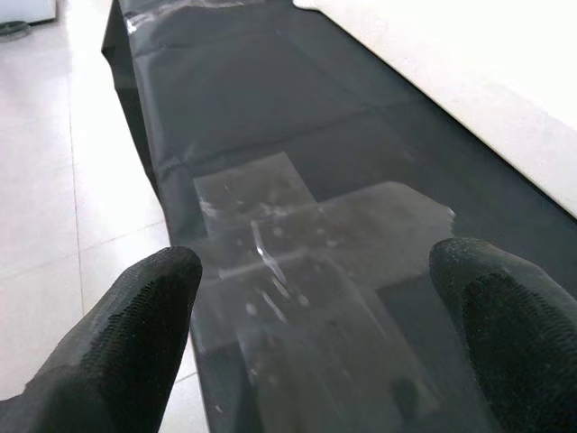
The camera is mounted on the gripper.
1. Measure the straight-line distance from point 549,289 to point 512,390. In millimeters, please.
approximately 20 millimeters
2. does point 549,289 sit closer to the lens than point 536,160 does
(Y/N)
Y
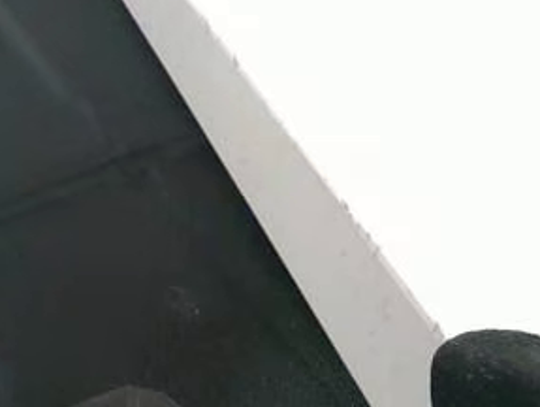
3. Measure the straight-line distance from point 17,311 to point 341,355. In millimeters, please.
approximately 84 millimeters
4. does point 93,48 sit closer to the lens than point 371,234 does
(Y/N)
N
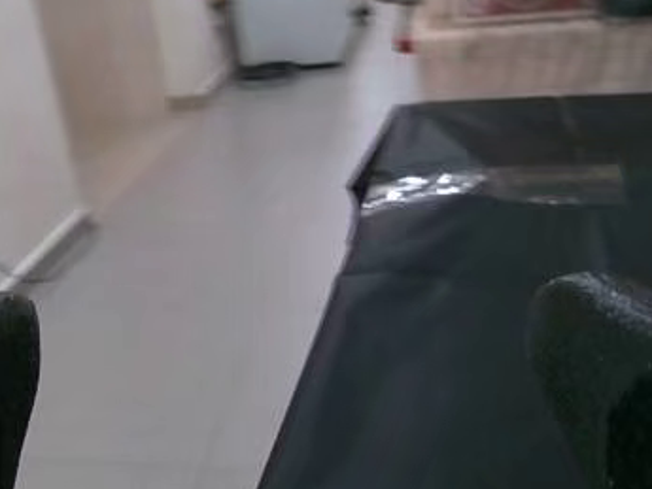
5. Measure the straight-line distance from point 615,27 to point 356,206. In millimeters, please.
approximately 582 millimeters
6. does point 607,387 sit closer to the lens than point 401,408 does
(Y/N)
Y
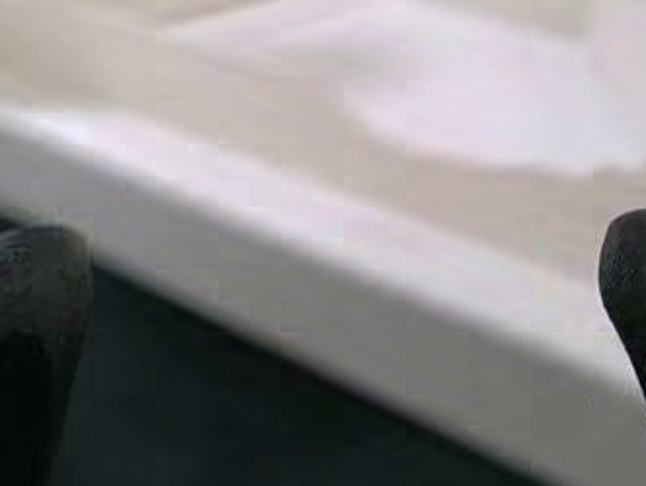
7. Measure the straight-line distance from point 371,6 to point 510,457. In millimeters, please.
approximately 166 millimeters
8. does point 86,285 sit closer to the lens than point 510,457 does
(Y/N)
Y
